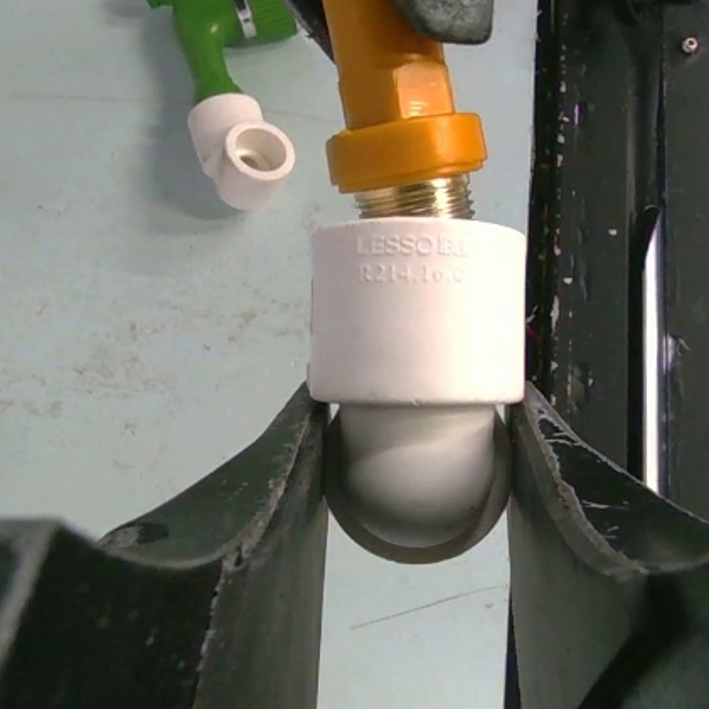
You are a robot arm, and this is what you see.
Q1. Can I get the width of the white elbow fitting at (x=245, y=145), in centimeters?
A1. 4 cm

